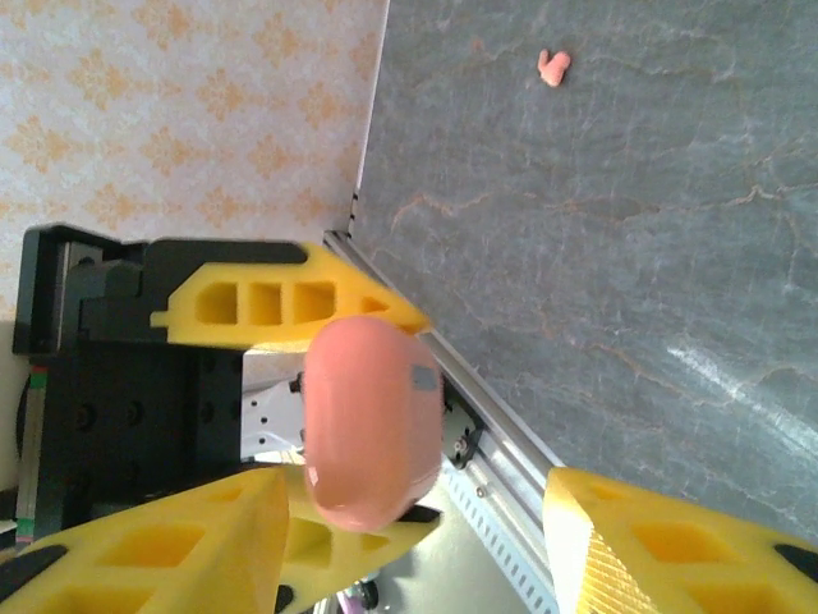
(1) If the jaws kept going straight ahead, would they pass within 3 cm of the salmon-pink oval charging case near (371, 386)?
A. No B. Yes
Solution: B.
